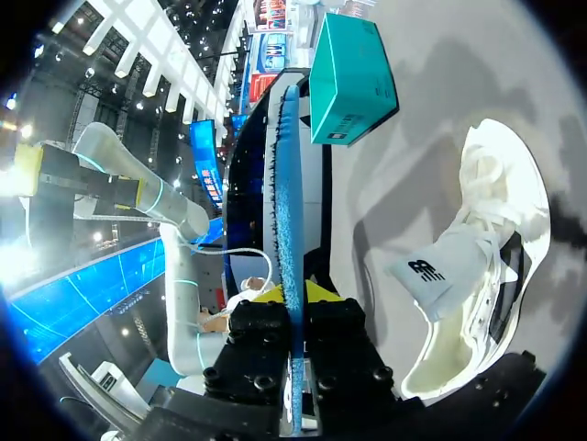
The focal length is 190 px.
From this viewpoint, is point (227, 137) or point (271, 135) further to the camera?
point (227, 137)

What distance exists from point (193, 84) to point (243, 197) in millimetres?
5785

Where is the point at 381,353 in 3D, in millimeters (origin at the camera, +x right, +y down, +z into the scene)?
(215, 367, 370)

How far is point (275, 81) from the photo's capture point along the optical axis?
2460 mm

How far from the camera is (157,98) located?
388.3 cm

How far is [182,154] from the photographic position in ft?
18.12

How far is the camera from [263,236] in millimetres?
2663

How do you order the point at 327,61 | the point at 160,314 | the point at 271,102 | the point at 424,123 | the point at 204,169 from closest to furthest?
the point at 424,123
the point at 327,61
the point at 271,102
the point at 160,314
the point at 204,169

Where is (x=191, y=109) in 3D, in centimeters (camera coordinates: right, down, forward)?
(-367.0, -349.6, 531.0)

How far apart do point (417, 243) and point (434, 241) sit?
47 mm

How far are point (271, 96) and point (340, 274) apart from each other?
2617mm

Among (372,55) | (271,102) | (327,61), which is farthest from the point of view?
(271,102)

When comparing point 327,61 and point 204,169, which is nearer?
point 327,61

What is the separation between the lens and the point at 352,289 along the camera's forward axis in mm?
637

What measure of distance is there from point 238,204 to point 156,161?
395.1cm

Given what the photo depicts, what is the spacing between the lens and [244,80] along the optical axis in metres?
6.00

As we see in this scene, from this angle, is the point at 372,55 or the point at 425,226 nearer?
the point at 425,226

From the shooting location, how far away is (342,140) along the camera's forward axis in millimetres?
624

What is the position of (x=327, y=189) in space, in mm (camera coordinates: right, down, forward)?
(417, -302, 2676)

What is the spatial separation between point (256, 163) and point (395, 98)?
2440 mm

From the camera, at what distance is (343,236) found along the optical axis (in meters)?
0.78

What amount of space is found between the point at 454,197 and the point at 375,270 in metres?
0.32

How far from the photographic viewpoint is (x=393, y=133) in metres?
0.37
